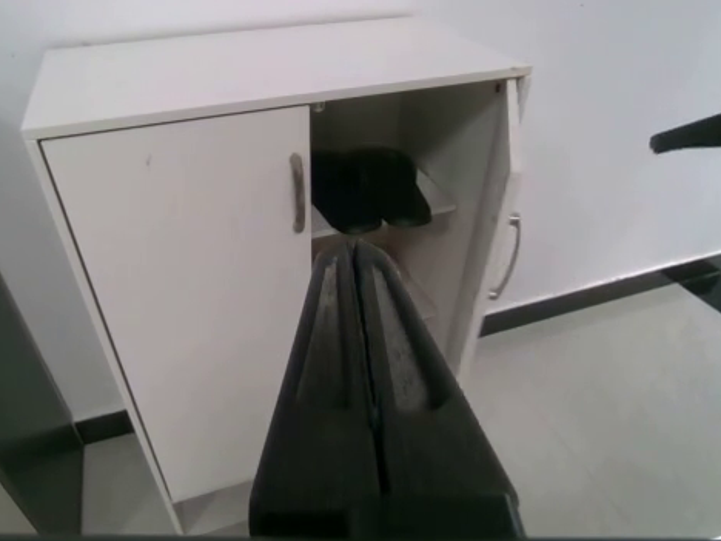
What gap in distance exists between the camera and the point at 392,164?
0.764 metres

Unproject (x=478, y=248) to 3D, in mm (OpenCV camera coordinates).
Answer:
(150, -28, 691)

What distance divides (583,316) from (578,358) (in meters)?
0.142

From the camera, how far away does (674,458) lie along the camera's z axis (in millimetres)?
1151

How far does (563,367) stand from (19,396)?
1128 millimetres

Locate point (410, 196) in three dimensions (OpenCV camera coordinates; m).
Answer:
(0.065, -0.100, 0.711)

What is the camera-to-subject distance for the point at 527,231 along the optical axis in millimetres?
1175

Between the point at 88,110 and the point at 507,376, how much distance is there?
41.71 inches

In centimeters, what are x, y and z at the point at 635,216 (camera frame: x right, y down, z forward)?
(64.8, -12.8, 129.8)

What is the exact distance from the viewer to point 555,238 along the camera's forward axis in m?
1.231

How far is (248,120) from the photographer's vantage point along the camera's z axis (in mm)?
467

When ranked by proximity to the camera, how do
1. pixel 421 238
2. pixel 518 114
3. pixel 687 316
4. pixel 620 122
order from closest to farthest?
pixel 518 114
pixel 421 238
pixel 620 122
pixel 687 316

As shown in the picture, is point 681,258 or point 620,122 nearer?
point 620,122

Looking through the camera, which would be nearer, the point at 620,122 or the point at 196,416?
the point at 196,416

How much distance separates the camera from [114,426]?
1.023m

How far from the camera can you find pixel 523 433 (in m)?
1.137

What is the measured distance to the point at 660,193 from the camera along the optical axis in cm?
128.0

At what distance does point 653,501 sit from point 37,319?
3.971 feet

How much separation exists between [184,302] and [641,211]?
45.14 inches

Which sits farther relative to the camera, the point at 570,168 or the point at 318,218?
the point at 570,168

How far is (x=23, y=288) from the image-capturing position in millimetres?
765

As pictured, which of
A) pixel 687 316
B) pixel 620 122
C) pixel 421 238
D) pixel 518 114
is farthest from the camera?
pixel 687 316

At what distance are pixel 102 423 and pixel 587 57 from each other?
3.760 feet
